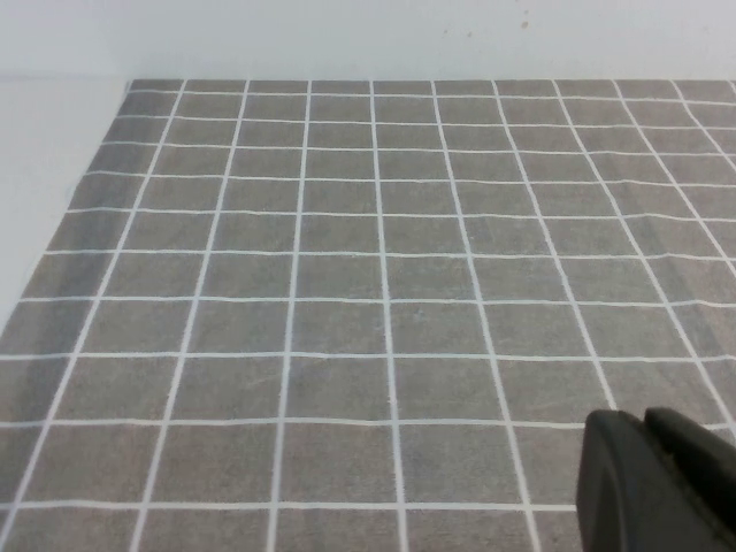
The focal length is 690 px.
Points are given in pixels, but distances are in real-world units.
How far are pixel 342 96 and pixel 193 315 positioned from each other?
0.904ft

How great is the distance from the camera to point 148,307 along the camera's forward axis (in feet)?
1.219

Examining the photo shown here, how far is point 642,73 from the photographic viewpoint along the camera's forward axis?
23.85 inches

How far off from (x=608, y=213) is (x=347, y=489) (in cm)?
26.6

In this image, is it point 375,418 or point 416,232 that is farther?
point 416,232

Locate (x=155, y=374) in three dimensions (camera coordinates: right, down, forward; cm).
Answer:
(-10.0, 4.3, 33.6)

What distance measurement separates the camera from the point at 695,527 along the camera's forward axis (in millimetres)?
76

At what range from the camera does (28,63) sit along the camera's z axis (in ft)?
1.877

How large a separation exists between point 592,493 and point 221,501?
0.685 ft

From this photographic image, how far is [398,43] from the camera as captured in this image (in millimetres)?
576

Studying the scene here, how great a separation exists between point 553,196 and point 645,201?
6.0cm

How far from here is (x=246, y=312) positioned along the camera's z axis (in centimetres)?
37.0

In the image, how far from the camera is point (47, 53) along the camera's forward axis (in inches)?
22.30

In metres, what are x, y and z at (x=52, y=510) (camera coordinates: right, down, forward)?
(-0.124, 0.090, 0.280)

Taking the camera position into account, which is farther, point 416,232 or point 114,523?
point 416,232

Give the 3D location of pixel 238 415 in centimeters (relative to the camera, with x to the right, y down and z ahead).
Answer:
(-5.7, 6.0, 31.8)

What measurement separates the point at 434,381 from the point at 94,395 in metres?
0.160

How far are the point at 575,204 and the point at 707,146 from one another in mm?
142

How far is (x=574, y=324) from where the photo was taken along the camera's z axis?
14.57 inches

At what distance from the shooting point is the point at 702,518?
0.078 meters

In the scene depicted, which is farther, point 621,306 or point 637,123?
point 637,123

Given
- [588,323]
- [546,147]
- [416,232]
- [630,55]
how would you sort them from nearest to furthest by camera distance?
[588,323], [416,232], [546,147], [630,55]

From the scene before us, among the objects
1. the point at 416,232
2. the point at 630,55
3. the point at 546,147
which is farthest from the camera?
the point at 630,55
